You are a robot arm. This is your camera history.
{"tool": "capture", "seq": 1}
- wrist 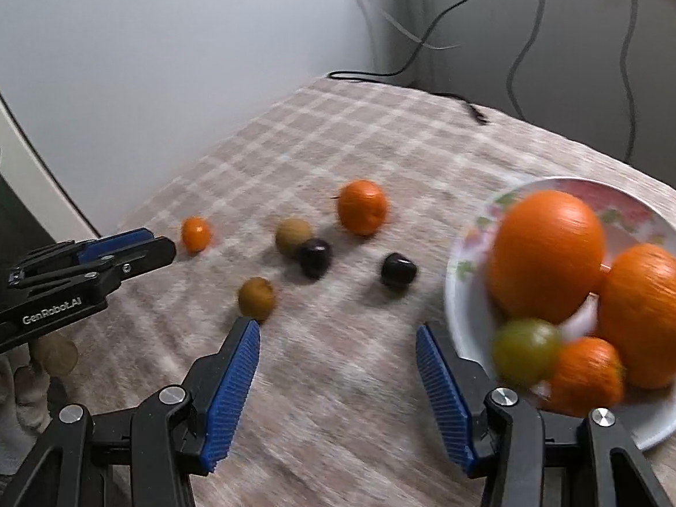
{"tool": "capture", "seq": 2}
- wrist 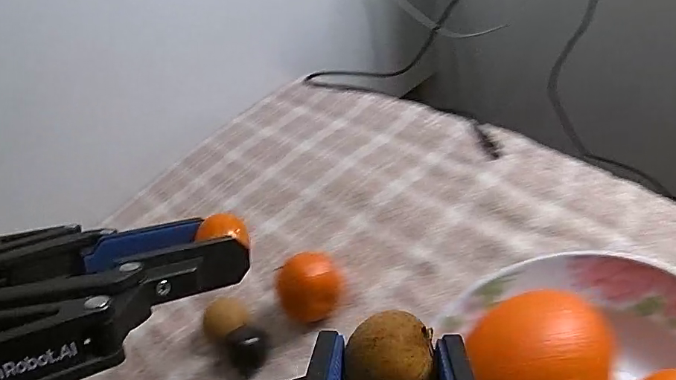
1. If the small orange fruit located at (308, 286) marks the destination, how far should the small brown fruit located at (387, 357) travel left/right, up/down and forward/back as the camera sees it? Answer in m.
left: 0.040; up: 0.002; forward: 0.126
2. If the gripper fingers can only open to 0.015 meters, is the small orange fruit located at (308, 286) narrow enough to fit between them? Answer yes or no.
No.
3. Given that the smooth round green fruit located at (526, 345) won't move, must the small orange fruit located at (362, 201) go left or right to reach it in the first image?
right
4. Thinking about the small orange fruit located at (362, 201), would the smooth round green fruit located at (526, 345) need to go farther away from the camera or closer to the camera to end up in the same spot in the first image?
farther
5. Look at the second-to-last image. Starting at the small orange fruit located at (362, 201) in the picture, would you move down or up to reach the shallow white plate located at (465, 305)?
down
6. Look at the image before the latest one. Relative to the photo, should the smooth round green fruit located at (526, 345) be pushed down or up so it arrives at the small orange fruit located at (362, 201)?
up
